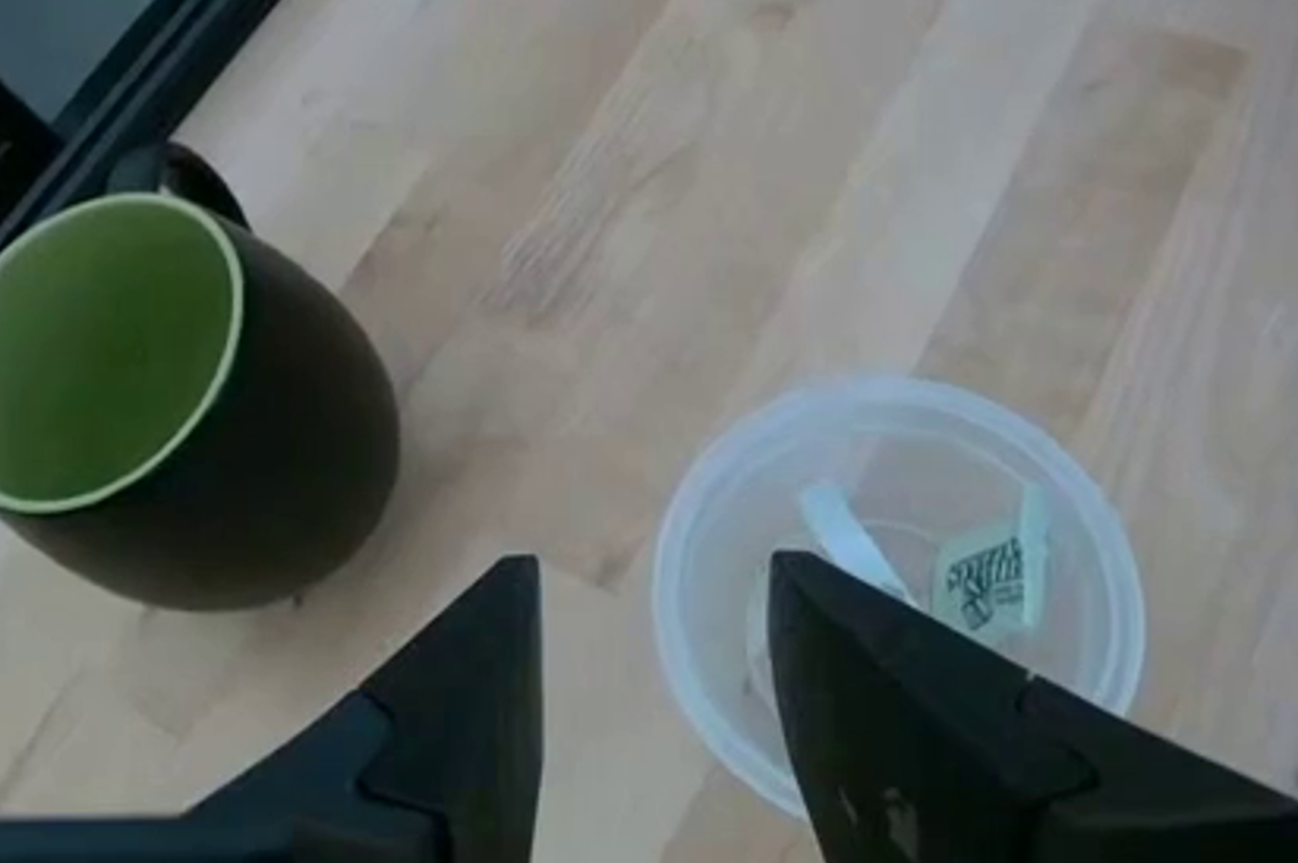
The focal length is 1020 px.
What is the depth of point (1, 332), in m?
0.260
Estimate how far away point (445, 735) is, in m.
0.067
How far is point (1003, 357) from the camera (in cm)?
30.0
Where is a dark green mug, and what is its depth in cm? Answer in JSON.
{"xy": [92, 379], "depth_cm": 27.6}
